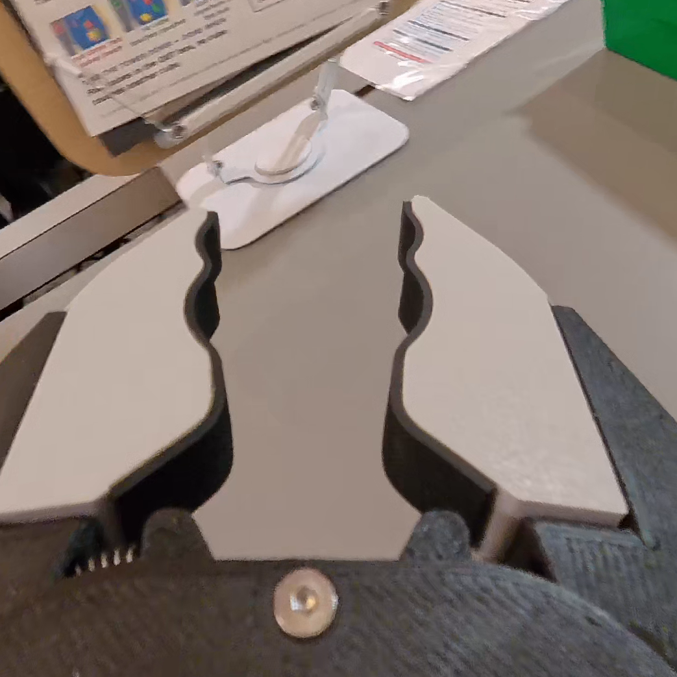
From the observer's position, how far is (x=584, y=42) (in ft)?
1.653

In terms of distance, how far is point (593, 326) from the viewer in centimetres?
34.3

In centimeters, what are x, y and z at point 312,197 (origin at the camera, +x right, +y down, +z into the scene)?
(-2.5, -13.9, 48.4)

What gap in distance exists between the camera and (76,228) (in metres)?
0.574

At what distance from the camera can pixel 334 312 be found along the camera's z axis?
0.406 m

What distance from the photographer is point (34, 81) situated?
0.320 metres

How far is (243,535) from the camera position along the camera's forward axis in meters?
0.334

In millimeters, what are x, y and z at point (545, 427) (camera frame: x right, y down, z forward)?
(28, 11, 76)

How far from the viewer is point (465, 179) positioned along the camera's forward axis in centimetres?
44.6

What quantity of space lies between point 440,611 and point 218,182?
0.545 meters

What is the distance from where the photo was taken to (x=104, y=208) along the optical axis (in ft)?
1.912

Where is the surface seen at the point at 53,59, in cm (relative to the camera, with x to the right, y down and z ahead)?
(-18.9, -18.6, 31.0)

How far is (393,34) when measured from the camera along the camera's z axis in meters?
0.622
